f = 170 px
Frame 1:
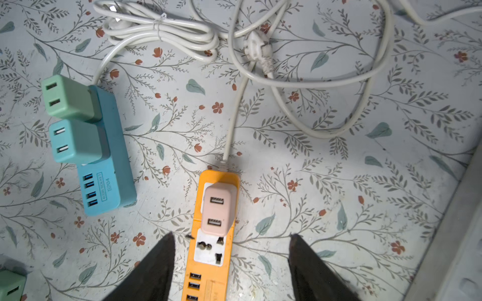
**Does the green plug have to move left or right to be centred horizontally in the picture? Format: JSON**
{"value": "right"}

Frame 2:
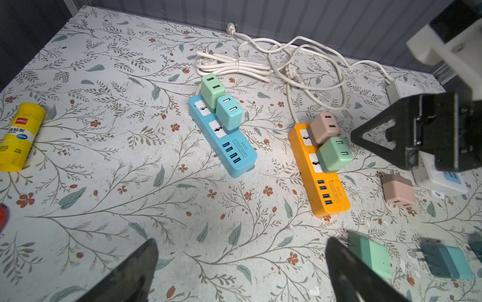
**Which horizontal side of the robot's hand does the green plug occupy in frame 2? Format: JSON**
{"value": "right"}

